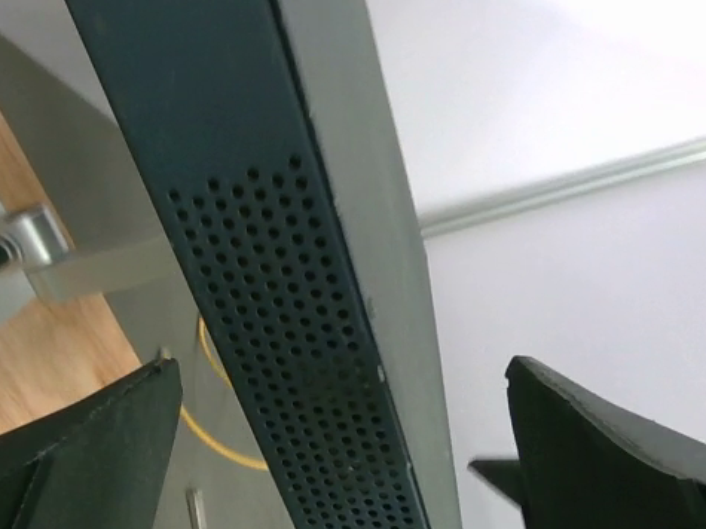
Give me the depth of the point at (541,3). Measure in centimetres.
~61.4 centimetres

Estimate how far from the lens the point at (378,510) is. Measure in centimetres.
~17.3 centimetres

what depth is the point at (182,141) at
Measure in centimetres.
~12.9 centimetres

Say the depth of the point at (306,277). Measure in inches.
~5.6 inches

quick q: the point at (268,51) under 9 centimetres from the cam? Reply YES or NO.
NO

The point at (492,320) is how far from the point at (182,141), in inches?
~35.7 inches

